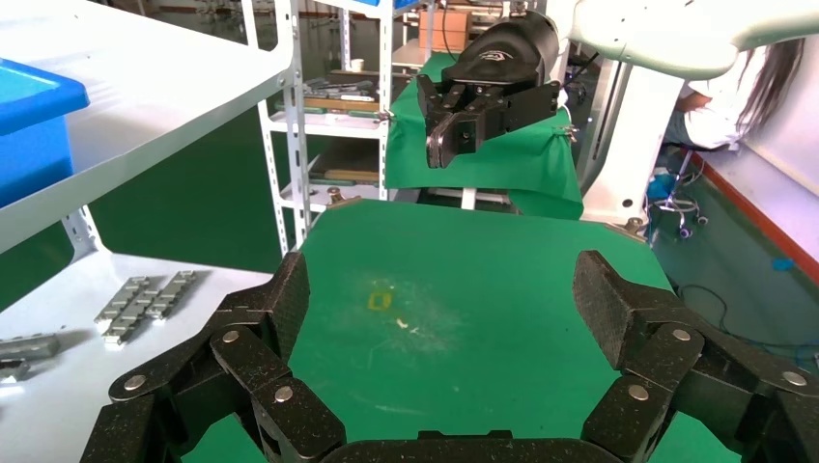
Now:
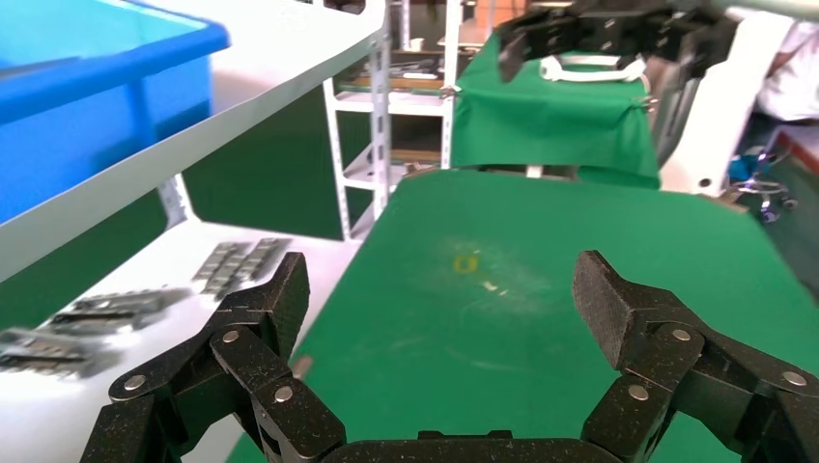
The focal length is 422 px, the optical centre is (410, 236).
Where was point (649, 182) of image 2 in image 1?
[573, 206]
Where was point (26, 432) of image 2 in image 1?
out of view
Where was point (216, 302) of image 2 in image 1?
[120, 344]
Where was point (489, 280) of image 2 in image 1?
[401, 317]
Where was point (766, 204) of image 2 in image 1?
[682, 221]
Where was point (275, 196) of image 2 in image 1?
[211, 215]
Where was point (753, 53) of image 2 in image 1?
[662, 87]
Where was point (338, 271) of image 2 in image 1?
hidden
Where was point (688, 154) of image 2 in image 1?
[611, 177]
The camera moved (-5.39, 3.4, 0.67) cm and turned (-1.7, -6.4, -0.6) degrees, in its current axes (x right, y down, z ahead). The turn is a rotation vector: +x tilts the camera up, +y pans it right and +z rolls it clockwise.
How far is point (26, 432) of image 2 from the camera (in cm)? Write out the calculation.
Match in image 1: out of view, so can't triangulate
Depth by eye ≈ 46.1 cm
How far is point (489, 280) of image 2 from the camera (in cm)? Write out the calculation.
Match in image 1: (401, 317)
Lens distortion: small
With the camera's turn undone = (401, 317) rotated by (1.7, 6.4, 0.6) degrees = (447, 305)
Parallax in x = 447 - 489 = -42 px
Pixels from centre = 447 - 410 = 37 px
Depth = (focal length · move right - pixels from centre · move ahead) / parallax = (422 · (-5.39) - 37 · 0.67) / (-42) = (-2274.58 - 24.79) / (-42) = -2299.37 / (-42) = 54.7 cm
